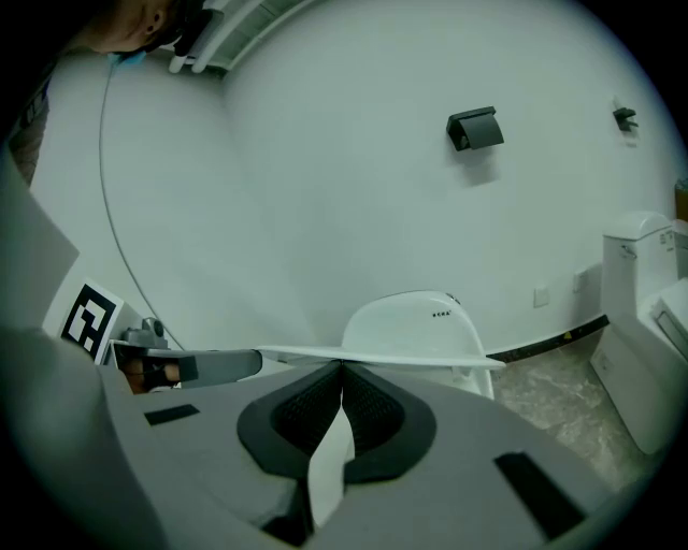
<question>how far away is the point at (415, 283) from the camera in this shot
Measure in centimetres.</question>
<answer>66.8 centimetres</answer>
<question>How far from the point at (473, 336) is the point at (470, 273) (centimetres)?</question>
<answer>34.8 centimetres</answer>
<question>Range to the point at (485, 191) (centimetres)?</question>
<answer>44.4 centimetres</answer>
